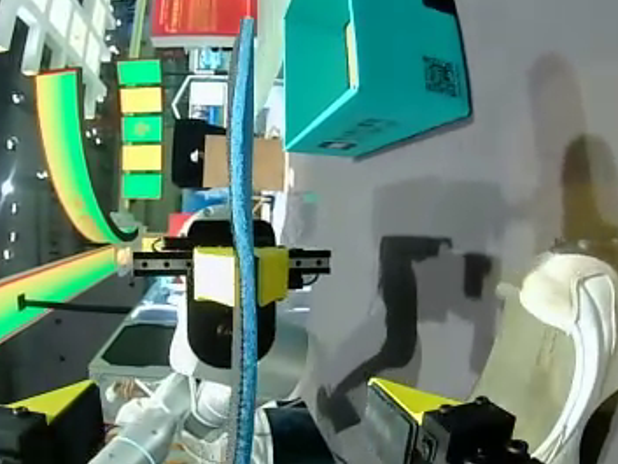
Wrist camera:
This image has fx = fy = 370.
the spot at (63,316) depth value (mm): 6277
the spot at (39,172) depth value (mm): 6108
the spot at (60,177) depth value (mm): 6320
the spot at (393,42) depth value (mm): 342
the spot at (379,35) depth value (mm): 338
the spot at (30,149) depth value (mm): 5744
